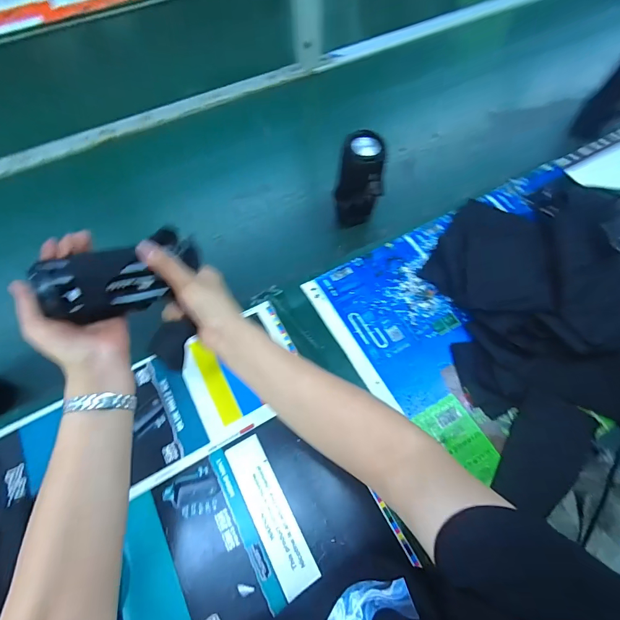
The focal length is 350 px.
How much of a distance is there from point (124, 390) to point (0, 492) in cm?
21.5

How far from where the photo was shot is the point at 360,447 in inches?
13.07

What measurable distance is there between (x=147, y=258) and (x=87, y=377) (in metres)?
0.132

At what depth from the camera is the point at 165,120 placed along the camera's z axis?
74.7cm

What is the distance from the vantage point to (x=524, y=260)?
0.513 meters

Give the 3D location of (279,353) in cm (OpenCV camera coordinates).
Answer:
(-3.1, 4.5, 36.1)

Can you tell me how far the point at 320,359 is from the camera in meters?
0.476

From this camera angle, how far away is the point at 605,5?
92.9cm

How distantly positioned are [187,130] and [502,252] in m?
0.684

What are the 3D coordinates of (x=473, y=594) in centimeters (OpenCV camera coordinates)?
(8.8, 15.3, 19.0)

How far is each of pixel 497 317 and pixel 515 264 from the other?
0.106 m

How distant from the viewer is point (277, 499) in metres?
0.402

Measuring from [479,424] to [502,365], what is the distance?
0.081 meters

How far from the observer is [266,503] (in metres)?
0.400

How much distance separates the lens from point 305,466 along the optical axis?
1.362 ft

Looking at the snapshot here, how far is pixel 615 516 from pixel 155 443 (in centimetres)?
103.2

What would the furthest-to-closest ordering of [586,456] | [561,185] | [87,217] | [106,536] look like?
[87,217], [561,185], [586,456], [106,536]

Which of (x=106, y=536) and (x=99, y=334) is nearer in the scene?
(x=106, y=536)

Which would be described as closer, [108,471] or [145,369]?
[108,471]

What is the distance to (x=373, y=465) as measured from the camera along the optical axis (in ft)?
1.079

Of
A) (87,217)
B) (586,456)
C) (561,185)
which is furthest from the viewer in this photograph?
(87,217)

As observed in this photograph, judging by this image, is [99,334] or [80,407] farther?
[99,334]

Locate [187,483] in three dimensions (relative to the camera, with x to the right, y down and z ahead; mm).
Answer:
(-144, 204, 414)
